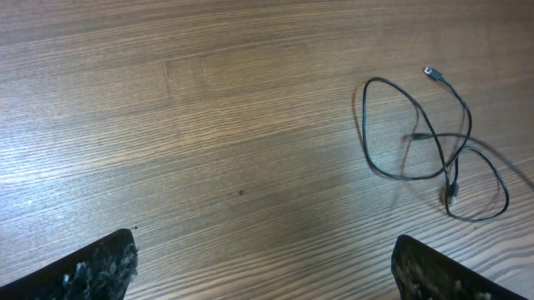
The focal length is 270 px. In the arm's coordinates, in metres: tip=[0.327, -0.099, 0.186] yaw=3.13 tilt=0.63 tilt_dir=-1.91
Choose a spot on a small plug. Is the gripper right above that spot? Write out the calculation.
Small plug: at (432, 73)
Spot straight below the gripper: (222, 207)
Gap right in the image ≈ 0.287 m
Gap up in the image ≈ 0.183 m
Image right, in the arm's axes = (cos(yaw), sin(yaw)) = (cos(3.13), sin(3.13)) = (-1.000, 0.012)
Image up, in the arm's axes = (-sin(yaw), cos(yaw)) = (-0.012, -1.000)
Move = gap right * image right + gap up * image up = 0.287 * (-1.000, 0.012) + 0.183 * (-0.012, -1.000) = (-0.289, -0.180) m
New position = tip + move = (0.327, -0.099) + (-0.289, -0.180) = (0.038, -0.279) m
Length of the move = sqrt((-0.289)^2 + (-0.180)^2) = 0.340 m
Lined up (within 0.02 m)? 0.340 >= 0.02, so no
